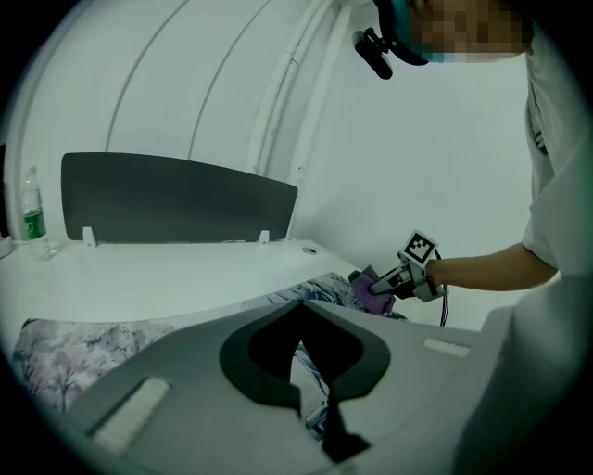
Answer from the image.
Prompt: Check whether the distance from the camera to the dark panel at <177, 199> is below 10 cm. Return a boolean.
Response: False

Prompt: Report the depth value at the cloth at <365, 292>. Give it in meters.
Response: Roughly 0.327 m.

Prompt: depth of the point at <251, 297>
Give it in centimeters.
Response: Roughly 27.6 cm.

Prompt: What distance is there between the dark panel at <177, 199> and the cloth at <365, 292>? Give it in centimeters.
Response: Roughly 56.5 cm.

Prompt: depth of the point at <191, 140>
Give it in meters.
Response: Roughly 0.352 m.

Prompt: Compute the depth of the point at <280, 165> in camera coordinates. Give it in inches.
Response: Roughly 23.8 in.

